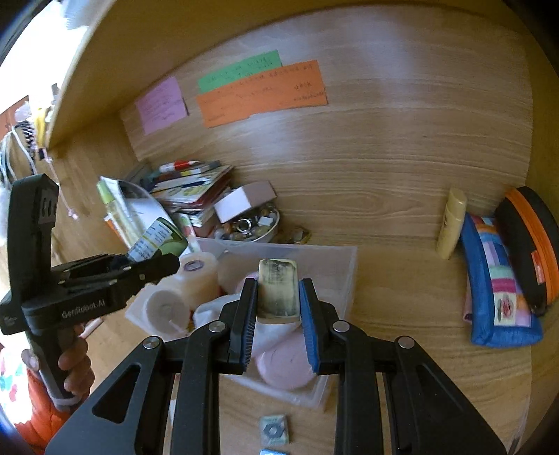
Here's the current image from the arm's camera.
<question>Estimate depth: the spot at (354, 365). (Unit: inches) Round it.</question>
<answer>2 in.</answer>
<question>Estimate depth: the spot at (201, 133). (Unit: inches) Round it.</question>
<answer>13 in.</answer>
<question>Estimate depth: the spot at (133, 256). (Unit: inches) Round it.</question>
<answer>6 in.</answer>
<question>Estimate depth: the spot at (267, 195). (Unit: inches) Round it.</question>
<answer>13 in.</answer>
<question>Estimate depth: the spot at (129, 145). (Unit: inches) Round it.</question>
<answer>16 in.</answer>
<question>Estimate depth: the spot at (304, 417). (Unit: inches) Round it.</question>
<answer>6 in.</answer>
<question>What is the distance between the spot at (304, 417) and the spot at (267, 195), measured point to point? (Unit: inches) Round it.</question>
<answer>12 in.</answer>
<question>Estimate how far the spot at (133, 256) lies from the spot at (348, 353) in the physical scene. (Unit: inches) Round it.</question>
<answer>7 in.</answer>
